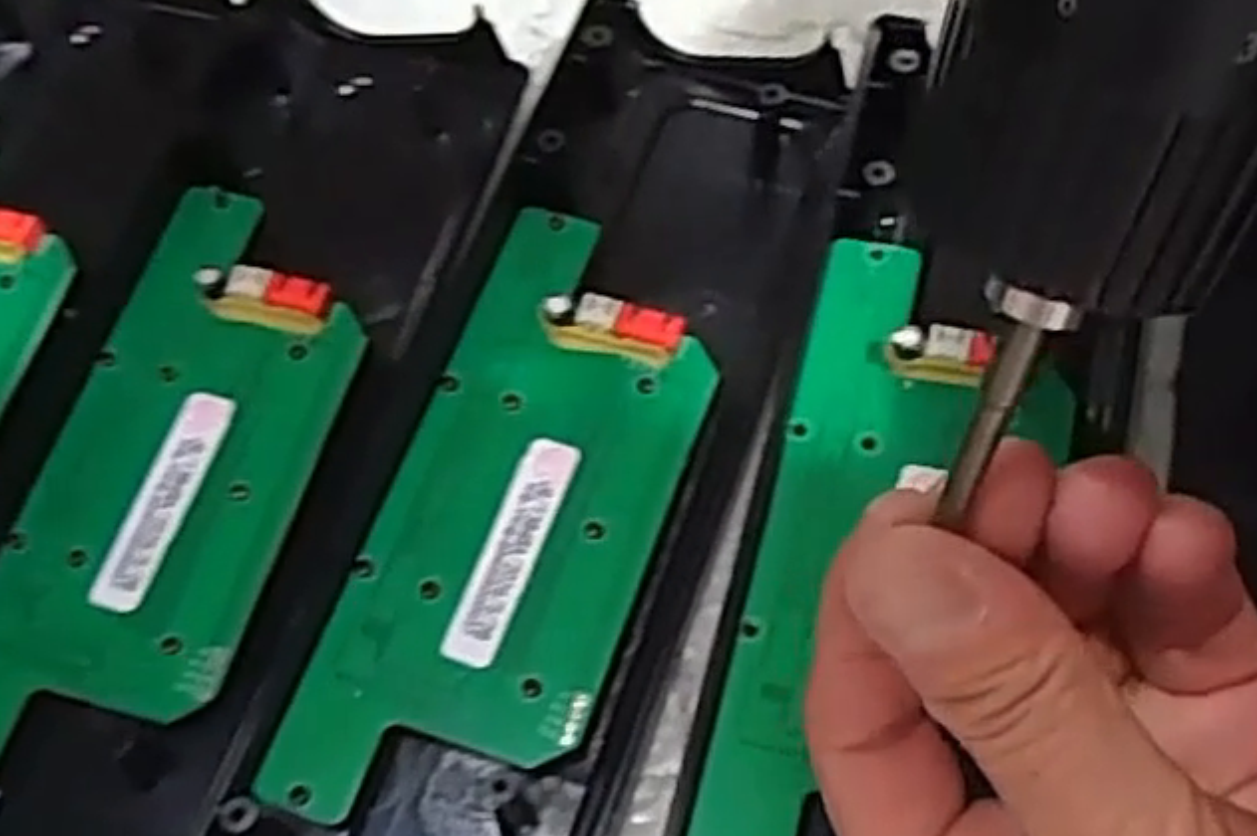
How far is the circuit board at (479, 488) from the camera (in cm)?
25.5
